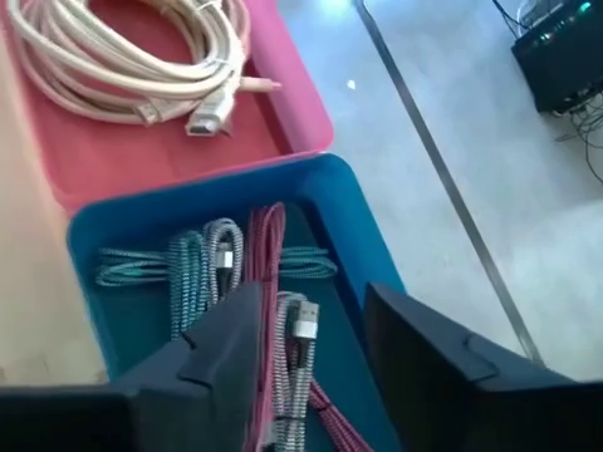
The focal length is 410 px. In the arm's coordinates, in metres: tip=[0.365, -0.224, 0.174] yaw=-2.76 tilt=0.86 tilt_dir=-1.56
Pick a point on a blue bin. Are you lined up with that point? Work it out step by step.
Blue bin: pixel (133, 221)
Going straight down, the gripper lands at: (187, 362)
Error right in the image: about -0.046 m
Error up in the image: about 0.072 m
Image right, in the arm's axes = (cos(yaw), sin(yaw)) = (cos(-2.76), sin(-2.76)) = (-0.928, -0.372)
Image up, in the arm's axes = (-sin(yaw), cos(yaw)) = (0.372, -0.928)
Move = error right * image right + error up * image up = -0.046 * (-0.928, -0.372) + 0.072 * (0.372, -0.928) = (0.069, -0.050) m
Target = tip + move = (0.365, -0.224) + (0.069, -0.050) = (0.434, -0.274) m
Distance to move = sqrt(0.069^2 + (-0.050)^2) = 0.085 m
Lined up (within 0.02 m)? 0.085 >= 0.02, so no
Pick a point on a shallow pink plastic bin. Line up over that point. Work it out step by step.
Shallow pink plastic bin: pixel (108, 161)
Going straight down, the gripper lands at: (187, 362)
Error right in the image: about -0.069 m
Error up in the image: about 0.130 m
Image right, in the arm's axes = (cos(yaw), sin(yaw)) = (cos(-2.76), sin(-2.76)) = (-0.928, -0.372)
Image up, in the arm's axes = (-sin(yaw), cos(yaw)) = (0.372, -0.928)
Move = error right * image right + error up * image up = -0.069 * (-0.928, -0.372) + 0.130 * (0.372, -0.928) = (0.112, -0.095) m
Target = tip + move = (0.365, -0.224) + (0.112, -0.095) = (0.477, -0.319) m
Distance to move = sqrt(0.112^2 + (-0.095)^2) = 0.147 m
Lined up before the move (within 0.02 m)? 0.147 >= 0.02, so no
